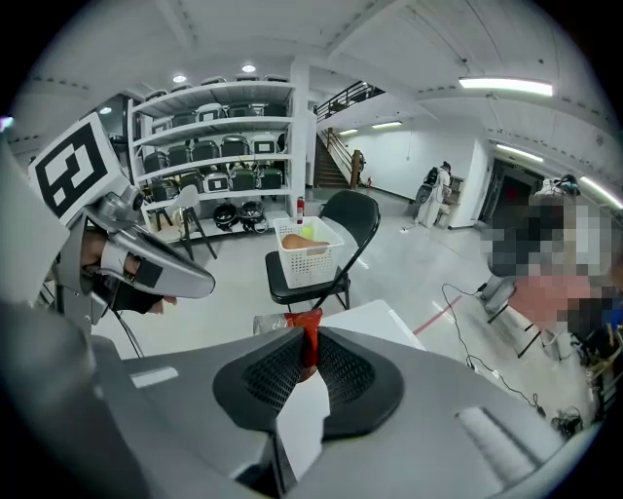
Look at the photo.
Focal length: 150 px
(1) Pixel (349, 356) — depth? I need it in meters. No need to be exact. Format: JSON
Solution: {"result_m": 0.07}
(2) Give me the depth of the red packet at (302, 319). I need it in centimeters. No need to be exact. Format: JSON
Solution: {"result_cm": 11}
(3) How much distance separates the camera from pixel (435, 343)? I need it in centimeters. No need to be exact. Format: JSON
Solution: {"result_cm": 74}
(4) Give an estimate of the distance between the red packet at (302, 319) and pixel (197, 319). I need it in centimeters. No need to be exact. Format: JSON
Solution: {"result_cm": 120}
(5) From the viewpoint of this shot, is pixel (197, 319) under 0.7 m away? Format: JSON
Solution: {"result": false}
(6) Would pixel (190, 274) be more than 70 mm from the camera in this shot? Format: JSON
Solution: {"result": true}
